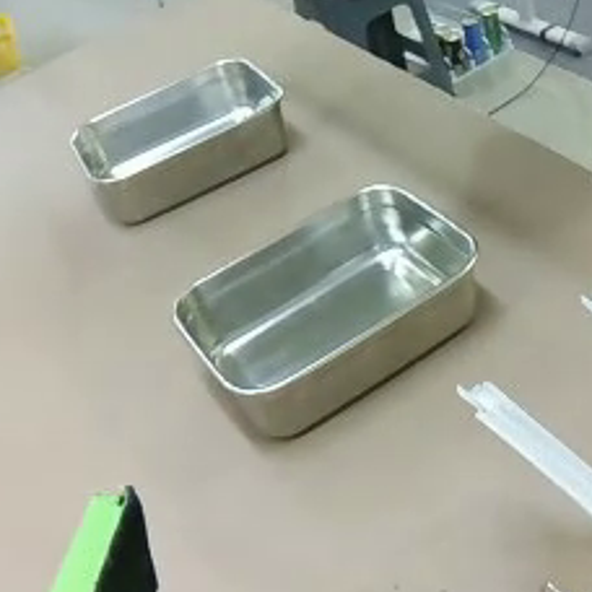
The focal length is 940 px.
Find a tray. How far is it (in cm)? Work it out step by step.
Location: (299, 325)
Endpoints: (216, 380), (453, 226)
Span in the image = sqrt((453 - 216)^2 + (380 - 226)^2) = 283 px
Physical span: about 19.0 cm
Distance from the camera = focal length * physical span / span in the image = 940 * 19.0 / 283 = 63.1 cm
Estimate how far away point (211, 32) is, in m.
1.09
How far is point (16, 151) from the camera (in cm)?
97.1
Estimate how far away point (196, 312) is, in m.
0.62
